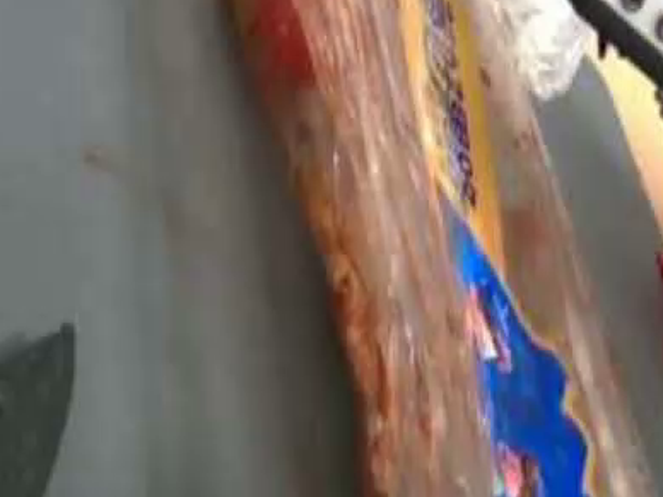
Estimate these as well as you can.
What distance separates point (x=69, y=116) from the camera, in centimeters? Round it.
15 centimeters
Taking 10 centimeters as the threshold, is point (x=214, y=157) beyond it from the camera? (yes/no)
Yes
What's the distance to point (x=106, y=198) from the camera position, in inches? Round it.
6 inches
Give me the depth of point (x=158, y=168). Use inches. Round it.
6 inches
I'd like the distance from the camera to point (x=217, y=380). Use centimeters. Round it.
15 centimeters
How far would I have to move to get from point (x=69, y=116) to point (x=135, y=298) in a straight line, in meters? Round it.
0.03 meters
